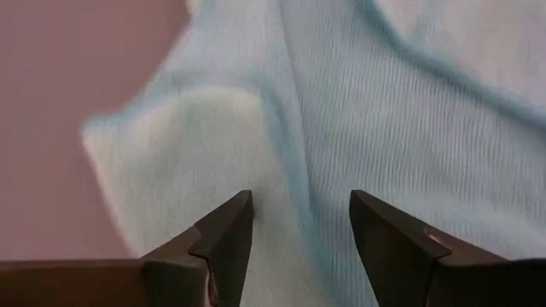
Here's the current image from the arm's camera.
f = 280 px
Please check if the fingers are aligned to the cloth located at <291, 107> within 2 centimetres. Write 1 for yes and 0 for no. 0
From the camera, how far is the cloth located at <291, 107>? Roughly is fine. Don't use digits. Thirteen centimetres.
